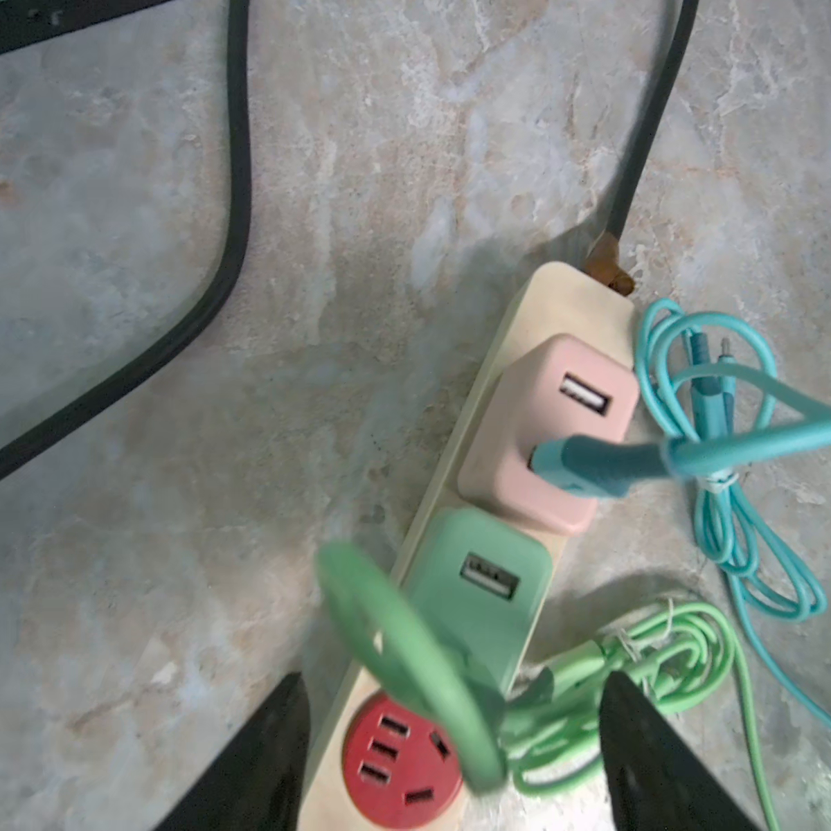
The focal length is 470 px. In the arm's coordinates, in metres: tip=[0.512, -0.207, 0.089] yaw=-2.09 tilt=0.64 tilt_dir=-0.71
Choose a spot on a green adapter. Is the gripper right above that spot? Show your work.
Green adapter: pixel (483, 589)
Where the gripper would land: (424, 607)
Error right in the picture: about 0.011 m
Error up in the picture: about 0.015 m
Picture right, in the arm's axes = (cos(yaw), sin(yaw)) = (cos(-2.09), sin(-2.09)) = (-0.496, -0.868)
Picture up, in the arm's axes = (-sin(yaw), cos(yaw)) = (0.868, -0.496)
Move = error right * picture right + error up * picture up = 0.011 * (-0.496, -0.868) + 0.015 * (0.868, -0.496) = (0.008, -0.017) m
Goal = tip + move = (0.512, -0.207) + (0.008, -0.017) = (0.520, -0.224) m
Distance to move = sqrt(0.008^2 + (-0.017)^2) = 0.019 m
Lined up (within 0.02 m)? 0.019 < 0.02, so yes
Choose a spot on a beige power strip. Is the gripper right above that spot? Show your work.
Beige power strip: pixel (561, 302)
Where the gripper would land: (424, 607)
Error right in the picture: about 0.047 m
Error up in the picture: about 0.102 m
Picture right, in the arm's axes = (cos(yaw), sin(yaw)) = (cos(-2.09), sin(-2.09)) = (-0.496, -0.868)
Picture up, in the arm's axes = (-sin(yaw), cos(yaw)) = (0.868, -0.496)
Move = error right * picture right + error up * picture up = 0.047 * (-0.496, -0.868) + 0.102 * (0.868, -0.496) = (0.065, -0.091) m
Goal = tip + move = (0.512, -0.207) + (0.065, -0.091) = (0.577, -0.298) m
Distance to move = sqrt(0.065^2 + (-0.091)^2) = 0.112 m
Lined up (within 0.02 m)? 0.112 >= 0.02, so no
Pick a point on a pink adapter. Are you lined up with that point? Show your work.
Pink adapter: pixel (547, 431)
Where the gripper would land: (424, 607)
Error right in the picture: about 0.028 m
Error up in the picture: about 0.053 m
Picture right, in the arm's axes = (cos(yaw), sin(yaw)) = (cos(-2.09), sin(-2.09)) = (-0.496, -0.868)
Picture up, in the arm's axes = (-sin(yaw), cos(yaw)) = (0.868, -0.496)
Move = error right * picture right + error up * picture up = 0.028 * (-0.496, -0.868) + 0.053 * (0.868, -0.496) = (0.032, -0.051) m
Goal = tip + move = (0.512, -0.207) + (0.032, -0.051) = (0.544, -0.258) m
Distance to move = sqrt(0.032^2 + (-0.051)^2) = 0.060 m
Lined up (within 0.02 m)? 0.060 >= 0.02, so no
